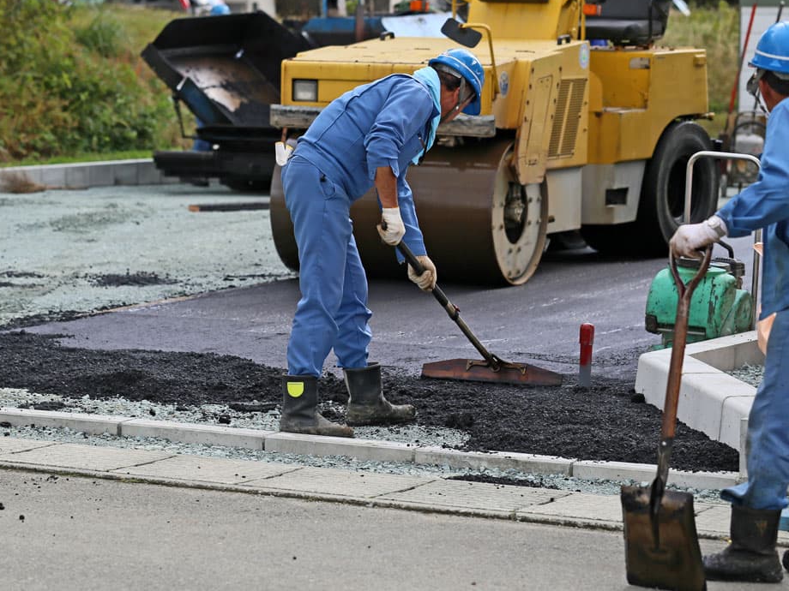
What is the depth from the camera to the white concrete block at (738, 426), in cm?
1182.2
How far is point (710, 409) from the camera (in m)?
12.399
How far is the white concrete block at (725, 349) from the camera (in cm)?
1429.1
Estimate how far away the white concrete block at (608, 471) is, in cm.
1132.3
